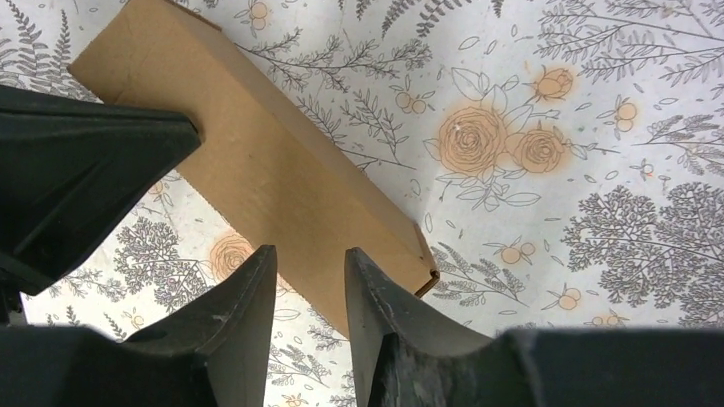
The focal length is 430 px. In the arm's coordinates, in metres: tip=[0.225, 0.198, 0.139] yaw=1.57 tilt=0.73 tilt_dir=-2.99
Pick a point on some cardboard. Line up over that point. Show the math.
Cardboard: at (274, 176)
Spot straight below the gripper: (324, 228)
Gap right in the image ≈ -0.022 m
Gap up in the image ≈ 0.023 m
Image right, in the arm's axes = (cos(yaw), sin(yaw)) = (cos(1.57), sin(1.57)) = (0.001, 1.000)
Image up, in the arm's axes = (-sin(yaw), cos(yaw)) = (-1.000, 0.001)
Move = gap right · image right + gap up · image up = -0.022 · (0.001, 1.000) + 0.023 · (-1.000, 0.001) = (-0.023, -0.022) m
New position = tip + move = (0.225, 0.198) + (-0.023, -0.022) = (0.202, 0.176) m
Length of the move = √((-0.023)² + (-0.022)²) = 0.032 m
Lined up before the move (within 0.02 m)? 0.032 ≥ 0.02, so no
